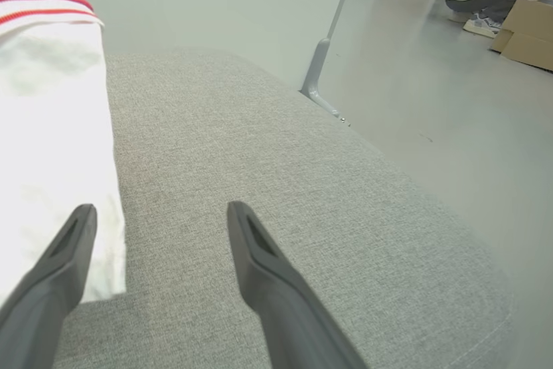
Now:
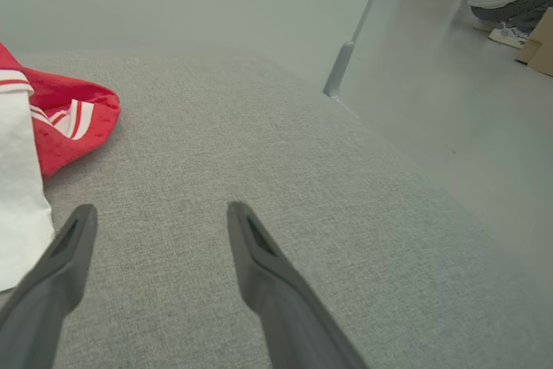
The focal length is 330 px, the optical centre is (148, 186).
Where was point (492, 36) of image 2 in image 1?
[466, 27]
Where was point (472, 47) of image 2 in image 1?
[448, 39]
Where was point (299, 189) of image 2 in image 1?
[266, 177]
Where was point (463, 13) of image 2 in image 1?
[438, 5]
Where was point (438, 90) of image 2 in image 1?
[415, 82]
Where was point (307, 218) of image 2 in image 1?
[273, 203]
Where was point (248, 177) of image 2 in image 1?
[219, 168]
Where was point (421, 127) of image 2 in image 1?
[400, 118]
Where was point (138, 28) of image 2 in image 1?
[118, 33]
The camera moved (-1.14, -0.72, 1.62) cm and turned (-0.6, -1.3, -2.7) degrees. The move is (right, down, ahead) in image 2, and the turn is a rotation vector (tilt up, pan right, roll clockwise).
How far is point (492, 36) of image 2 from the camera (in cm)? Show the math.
Same point in image 1: (466, 27)
Lens distortion: too large to triangulate
Estimated depth ~ 198.3 cm
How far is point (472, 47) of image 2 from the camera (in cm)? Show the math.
Same point in image 1: (448, 39)
Lens distortion: too large to triangulate
Estimated depth ~ 184.7 cm
